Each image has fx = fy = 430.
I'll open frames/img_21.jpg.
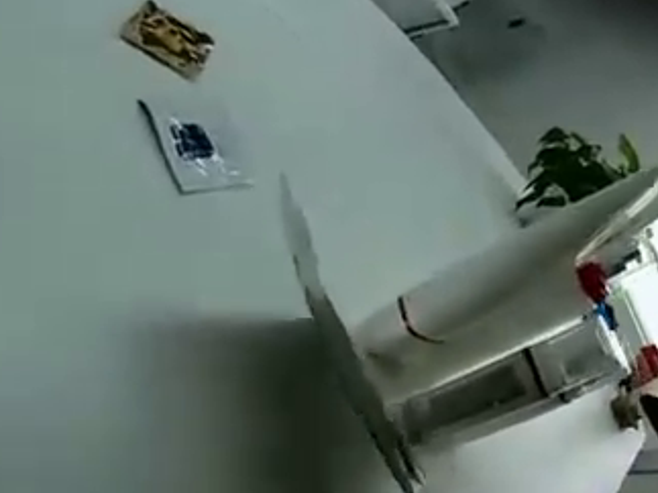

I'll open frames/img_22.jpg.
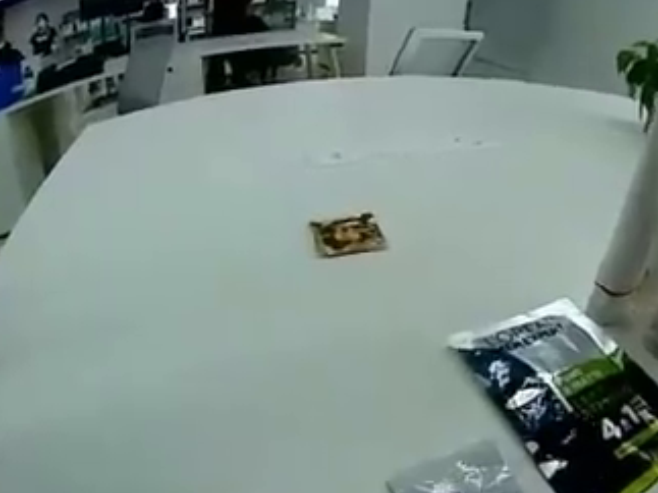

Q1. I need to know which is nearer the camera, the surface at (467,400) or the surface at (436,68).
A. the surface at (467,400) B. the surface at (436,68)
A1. A

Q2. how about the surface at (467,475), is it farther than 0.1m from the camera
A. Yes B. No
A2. A

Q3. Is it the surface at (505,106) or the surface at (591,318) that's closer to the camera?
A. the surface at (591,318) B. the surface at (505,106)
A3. A

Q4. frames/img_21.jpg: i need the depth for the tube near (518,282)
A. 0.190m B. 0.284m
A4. A

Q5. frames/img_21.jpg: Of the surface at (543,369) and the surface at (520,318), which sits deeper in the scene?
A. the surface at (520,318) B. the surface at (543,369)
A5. A

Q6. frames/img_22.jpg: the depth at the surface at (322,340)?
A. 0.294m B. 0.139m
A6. A

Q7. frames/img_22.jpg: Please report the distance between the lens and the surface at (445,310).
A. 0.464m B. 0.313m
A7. B

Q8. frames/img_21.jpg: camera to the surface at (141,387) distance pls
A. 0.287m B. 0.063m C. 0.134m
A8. C

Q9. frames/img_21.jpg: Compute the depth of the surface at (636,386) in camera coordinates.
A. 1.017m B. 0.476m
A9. A

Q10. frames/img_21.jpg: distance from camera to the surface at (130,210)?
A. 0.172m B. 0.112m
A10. A

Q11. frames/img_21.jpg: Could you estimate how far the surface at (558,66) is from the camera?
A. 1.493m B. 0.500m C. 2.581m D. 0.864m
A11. C

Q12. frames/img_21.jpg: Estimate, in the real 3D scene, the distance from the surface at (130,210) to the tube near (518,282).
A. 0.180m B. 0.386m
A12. A

